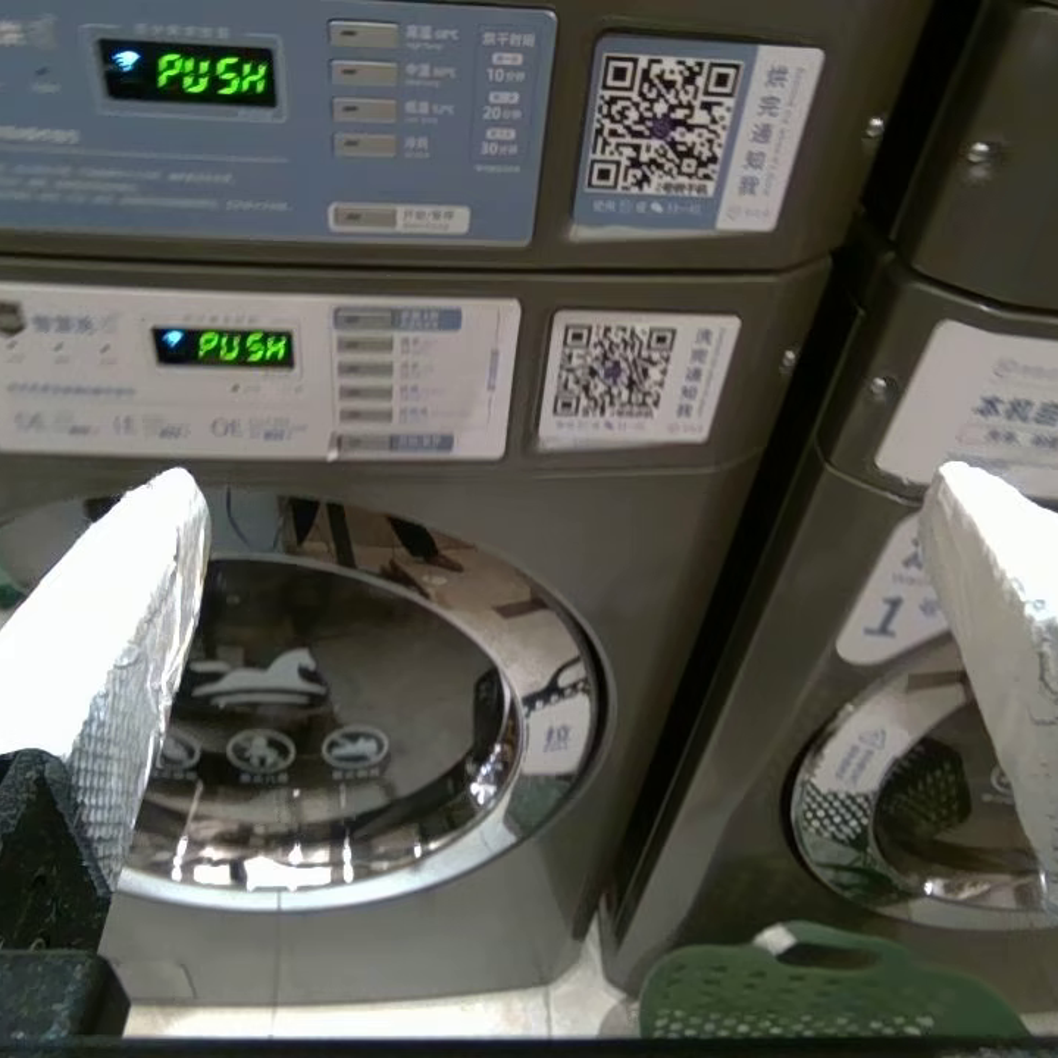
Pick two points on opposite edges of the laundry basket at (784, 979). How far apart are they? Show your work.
Real span ≈ 33.4 cm
Edges: (645, 979), (976, 979)
Apparent span = 976 - 645 = 331 px
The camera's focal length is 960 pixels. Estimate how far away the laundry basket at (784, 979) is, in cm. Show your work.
Depth = focal length · real span / apparent span = 960 · 33.4 / 331 = 96.9 cm
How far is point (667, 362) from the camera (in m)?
0.533
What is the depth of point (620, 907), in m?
1.129
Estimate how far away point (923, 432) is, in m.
0.558
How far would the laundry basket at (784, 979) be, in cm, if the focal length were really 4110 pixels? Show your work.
Depth = focal length · real span / apparent span = 4110 · 33.4 / 331 = 414.7 cm
